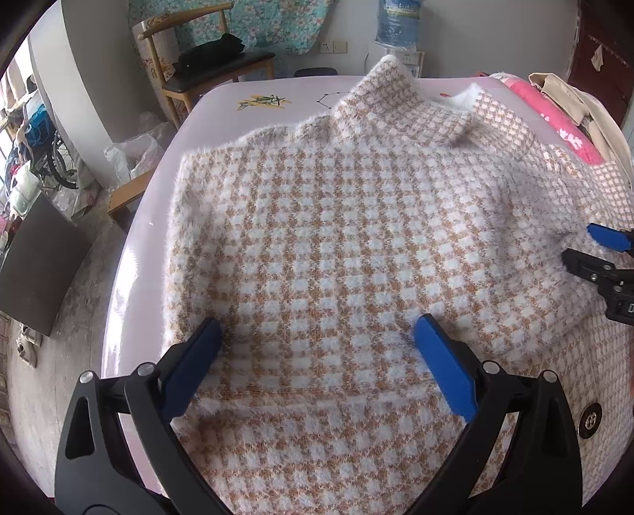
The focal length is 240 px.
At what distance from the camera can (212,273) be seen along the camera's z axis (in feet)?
0.40

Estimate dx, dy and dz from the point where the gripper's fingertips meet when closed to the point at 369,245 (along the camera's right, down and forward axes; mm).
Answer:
(29, -39, 5)

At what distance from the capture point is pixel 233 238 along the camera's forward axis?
0.451 feet

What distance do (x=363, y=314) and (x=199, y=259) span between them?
3.58 inches

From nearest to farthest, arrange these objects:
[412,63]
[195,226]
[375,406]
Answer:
[375,406], [195,226], [412,63]

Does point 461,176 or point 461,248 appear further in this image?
point 461,176

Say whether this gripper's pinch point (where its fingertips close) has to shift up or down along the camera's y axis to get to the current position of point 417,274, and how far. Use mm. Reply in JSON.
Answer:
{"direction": "up", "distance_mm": 23}

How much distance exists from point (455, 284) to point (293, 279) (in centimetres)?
8.9

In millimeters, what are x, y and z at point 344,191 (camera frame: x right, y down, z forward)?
(17, -40, 156)

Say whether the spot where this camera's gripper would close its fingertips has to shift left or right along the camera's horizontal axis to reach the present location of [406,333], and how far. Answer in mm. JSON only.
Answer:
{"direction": "right", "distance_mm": 43}

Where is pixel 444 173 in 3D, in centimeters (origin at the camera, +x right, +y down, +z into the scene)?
(9.5, -5.9, 16.0)

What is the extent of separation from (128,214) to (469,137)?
106.7cm

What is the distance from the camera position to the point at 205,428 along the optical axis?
0.284 ft

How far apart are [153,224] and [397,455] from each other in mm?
227

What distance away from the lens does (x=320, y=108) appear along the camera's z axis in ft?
0.84

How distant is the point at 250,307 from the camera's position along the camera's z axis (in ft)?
0.38

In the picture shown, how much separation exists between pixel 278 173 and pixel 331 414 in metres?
0.15

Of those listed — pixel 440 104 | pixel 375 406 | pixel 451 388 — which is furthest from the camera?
pixel 440 104

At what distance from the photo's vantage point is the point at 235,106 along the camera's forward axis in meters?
0.27

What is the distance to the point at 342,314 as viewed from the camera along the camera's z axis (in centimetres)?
11.6

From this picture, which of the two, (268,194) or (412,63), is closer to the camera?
(268,194)

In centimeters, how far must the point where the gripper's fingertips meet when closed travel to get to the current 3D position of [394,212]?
7.9

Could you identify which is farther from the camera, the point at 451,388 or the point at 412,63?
the point at 412,63

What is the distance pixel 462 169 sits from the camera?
6.13 inches

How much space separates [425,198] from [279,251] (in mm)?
104

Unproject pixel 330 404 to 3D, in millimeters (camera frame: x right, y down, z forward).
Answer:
(5, 68, 94)

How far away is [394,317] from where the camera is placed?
11.4cm
